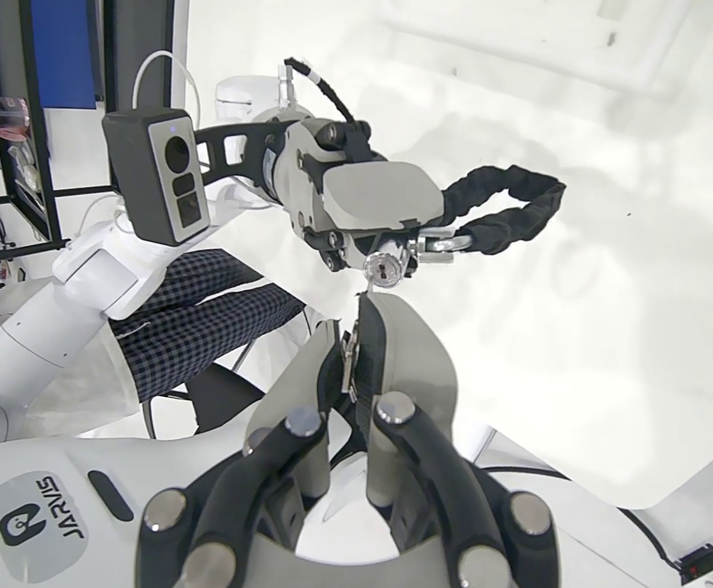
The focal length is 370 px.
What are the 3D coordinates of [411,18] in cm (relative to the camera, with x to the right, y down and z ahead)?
(6.2, -32.0, 43.8)

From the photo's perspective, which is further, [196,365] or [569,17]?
[196,365]

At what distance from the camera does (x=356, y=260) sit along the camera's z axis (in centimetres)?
21.9

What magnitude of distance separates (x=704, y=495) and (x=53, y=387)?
168.6cm

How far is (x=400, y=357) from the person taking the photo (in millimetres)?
96

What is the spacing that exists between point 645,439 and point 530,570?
1.702ft

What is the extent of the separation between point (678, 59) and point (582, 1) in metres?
0.105

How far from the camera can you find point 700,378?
38.3 centimetres

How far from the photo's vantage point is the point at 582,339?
44.9 cm

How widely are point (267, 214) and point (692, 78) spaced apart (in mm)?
615

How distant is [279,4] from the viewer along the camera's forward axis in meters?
0.556

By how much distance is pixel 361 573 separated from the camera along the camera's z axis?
57 millimetres

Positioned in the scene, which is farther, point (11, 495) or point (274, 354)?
point (274, 354)

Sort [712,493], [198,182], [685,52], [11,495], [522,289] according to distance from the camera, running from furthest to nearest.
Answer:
1. [712,493]
2. [522,289]
3. [685,52]
4. [11,495]
5. [198,182]

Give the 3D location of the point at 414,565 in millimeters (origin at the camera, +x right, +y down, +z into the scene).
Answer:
(9, 46, 58)

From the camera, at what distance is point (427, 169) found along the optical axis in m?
0.502

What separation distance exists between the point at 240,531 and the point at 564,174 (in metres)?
0.470

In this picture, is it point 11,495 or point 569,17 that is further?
point 569,17

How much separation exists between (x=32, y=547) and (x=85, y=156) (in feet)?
8.257

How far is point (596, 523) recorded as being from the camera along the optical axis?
1115 millimetres

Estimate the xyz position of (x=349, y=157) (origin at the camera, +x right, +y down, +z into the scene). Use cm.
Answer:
(-0.6, -7.6, 21.2)

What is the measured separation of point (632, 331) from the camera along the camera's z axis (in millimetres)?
414

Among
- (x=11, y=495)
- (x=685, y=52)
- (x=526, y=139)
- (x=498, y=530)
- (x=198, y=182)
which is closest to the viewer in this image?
(x=498, y=530)
